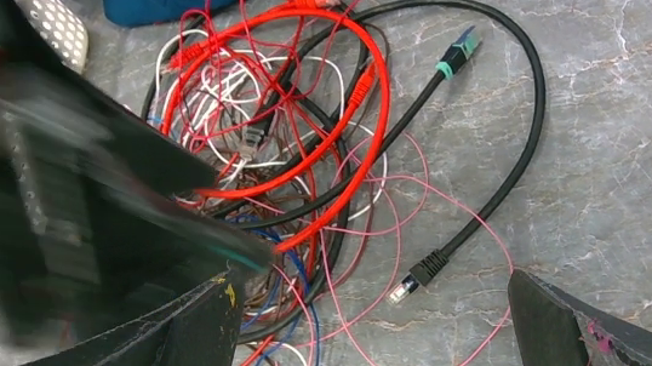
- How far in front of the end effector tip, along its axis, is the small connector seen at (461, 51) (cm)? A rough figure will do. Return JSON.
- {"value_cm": 21}
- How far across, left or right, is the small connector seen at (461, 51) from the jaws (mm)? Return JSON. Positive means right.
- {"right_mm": 56}
